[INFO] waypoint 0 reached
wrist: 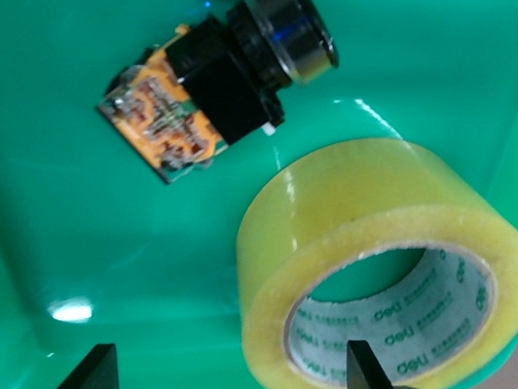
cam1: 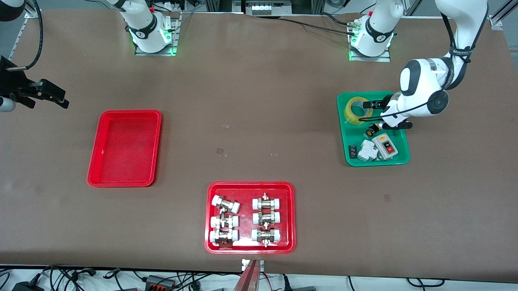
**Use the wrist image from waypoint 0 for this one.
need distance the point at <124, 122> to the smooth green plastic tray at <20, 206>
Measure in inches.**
2.8 inches

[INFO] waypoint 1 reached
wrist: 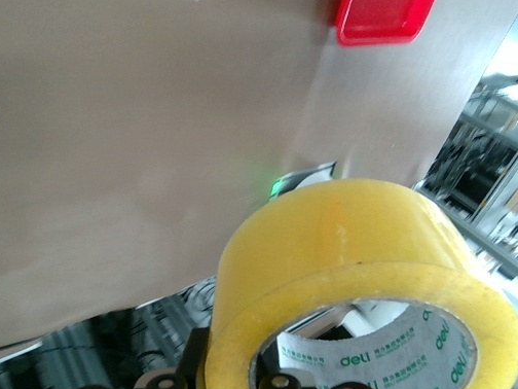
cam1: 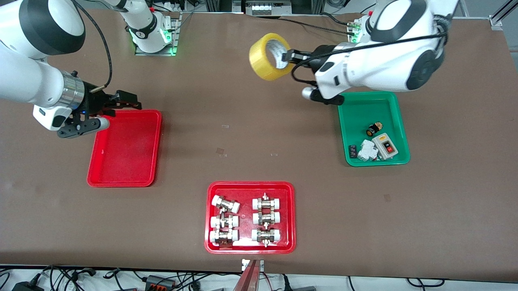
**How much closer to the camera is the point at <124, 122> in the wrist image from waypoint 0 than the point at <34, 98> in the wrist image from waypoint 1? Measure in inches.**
14.3 inches

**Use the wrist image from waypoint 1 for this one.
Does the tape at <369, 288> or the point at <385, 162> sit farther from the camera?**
The point at <385, 162>

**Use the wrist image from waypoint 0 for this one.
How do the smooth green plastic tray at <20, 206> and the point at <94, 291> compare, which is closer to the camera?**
The smooth green plastic tray at <20, 206>

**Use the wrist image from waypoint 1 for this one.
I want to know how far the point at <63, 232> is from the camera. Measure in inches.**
24.4 inches

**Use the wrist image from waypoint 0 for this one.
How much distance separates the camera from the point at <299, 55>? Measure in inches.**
4.2 inches

